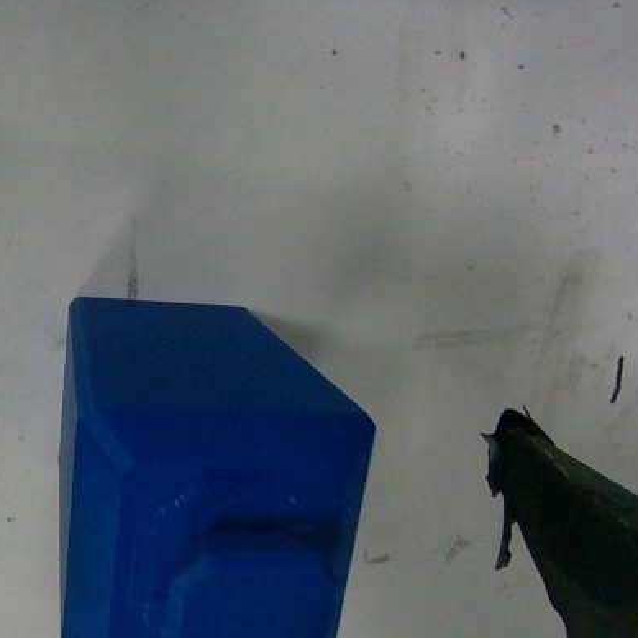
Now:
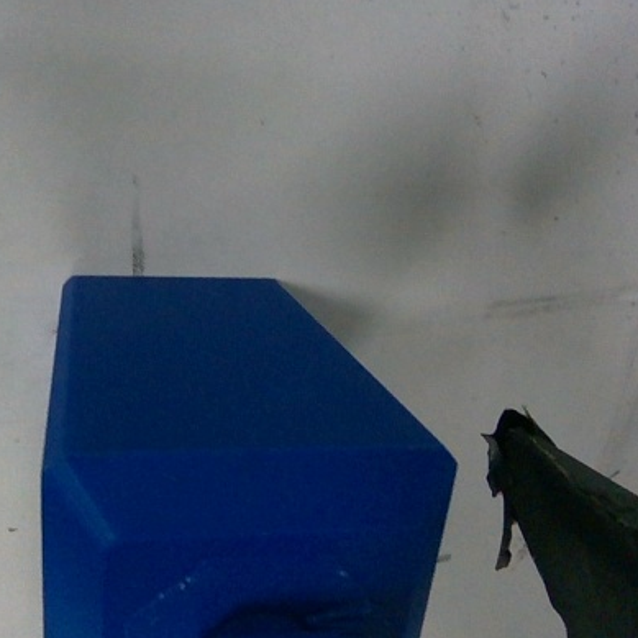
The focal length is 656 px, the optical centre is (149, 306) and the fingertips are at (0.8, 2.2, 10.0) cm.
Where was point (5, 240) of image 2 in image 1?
[24, 265]
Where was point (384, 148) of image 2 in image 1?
[333, 206]
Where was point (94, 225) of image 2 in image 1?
[97, 256]
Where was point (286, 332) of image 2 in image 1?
[255, 345]
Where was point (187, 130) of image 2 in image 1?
[177, 184]
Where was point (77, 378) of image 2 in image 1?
[95, 358]
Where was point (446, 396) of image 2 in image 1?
[385, 412]
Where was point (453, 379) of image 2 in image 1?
[390, 398]
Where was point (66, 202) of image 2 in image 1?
[76, 236]
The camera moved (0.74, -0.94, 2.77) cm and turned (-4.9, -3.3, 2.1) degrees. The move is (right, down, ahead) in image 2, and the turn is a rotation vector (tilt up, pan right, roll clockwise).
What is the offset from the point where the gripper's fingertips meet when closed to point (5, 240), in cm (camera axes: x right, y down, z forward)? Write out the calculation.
Same point in image 1: (24, 265)
Lens distortion: small
With the camera's turn undone = (24, 265) rotated by (4.9, 3.3, -2.1) degrees = (59, 213)
Disparity in x = 59 − 5 = 54 px
Pixels from centre = 59 − 149 = -90 px
Depth = (focal length × move right − pixels from centre × move ahead) / disparity = (656 × 0.74 − (-90) × 2.77) / 54 = (485.44 − (-249.3)) / 54 = 734.74 / 54 = 13.6 cm
Right of the camera = (x − centre x) × depth / focal length = (5 − 149) × 13.6 / 656 = -3.0 cm
Down from the camera = (y − centre y) × depth / focal length = (240 − 306) × 13.6 / 656 = -1.4 cm
Offset = (right, down, depth) − fingertips = (-3.0, -1.4, 13.6) − (0.8, 2.2, 10.0) = (-3.8, -3.6, 3.6) cm
Between the fingers? no
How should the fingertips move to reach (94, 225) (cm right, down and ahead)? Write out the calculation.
Same point in image 1: (97, 256)
Lens distortion: small
With the camera's turn undone = (97, 256) rotated by (4.9, 3.3, -2.1) degrees = (132, 201)
Disparity in x = 132 − 94 = 38 px
Pixels from centre = 132 − 149 = -17 px
Depth = (focal length × move right − pixels from centre × move ahead) / disparity = (656 × 0.74 − (-17) × 2.77) / 38 = (485.44 − (-47.09)) / 38 = 532.53 / 38 = 14.0 cm
Right of the camera = (x − centre x) × depth / focal length = (94 − 149) × 14.0 / 656 = -1.2 cm
Down from the camera = (y − centre y) × depth / focal length = (225 − 306) × 14.0 / 656 = -1.7 cm
Offset = (right, down, depth) − fingertips = (-1.2, -1.7, 14.0) − (0.8, 2.2, 10.0) = (-2.0, -3.9, 4.0) cm
Between the fingers? no
